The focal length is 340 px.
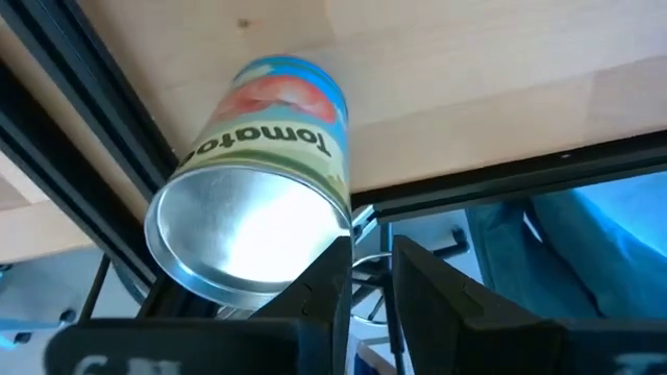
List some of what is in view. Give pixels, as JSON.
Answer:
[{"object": "tomato can", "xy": [255, 178]}]

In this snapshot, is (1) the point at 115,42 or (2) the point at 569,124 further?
(2) the point at 569,124

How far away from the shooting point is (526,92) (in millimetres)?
181

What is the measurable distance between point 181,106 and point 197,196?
0.104 m

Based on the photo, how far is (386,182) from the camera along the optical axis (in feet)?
0.732

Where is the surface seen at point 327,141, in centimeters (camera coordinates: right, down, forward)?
(-0.3, -1.9, 12.8)

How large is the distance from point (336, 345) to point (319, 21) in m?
0.148

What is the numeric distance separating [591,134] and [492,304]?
189 millimetres

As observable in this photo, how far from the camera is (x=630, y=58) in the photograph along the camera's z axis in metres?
0.169

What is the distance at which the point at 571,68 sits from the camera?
17.2 centimetres

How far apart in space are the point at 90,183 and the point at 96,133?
0.042 m

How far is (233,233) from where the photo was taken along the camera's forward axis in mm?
122

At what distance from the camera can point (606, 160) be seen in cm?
20.1

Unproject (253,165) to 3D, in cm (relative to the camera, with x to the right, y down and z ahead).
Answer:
(-2.5, -0.8, 10.1)

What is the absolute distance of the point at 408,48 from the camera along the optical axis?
168mm

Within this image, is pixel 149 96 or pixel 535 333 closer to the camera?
pixel 535 333

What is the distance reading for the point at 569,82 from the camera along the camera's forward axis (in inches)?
6.97

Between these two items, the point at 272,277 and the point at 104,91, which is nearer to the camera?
the point at 272,277
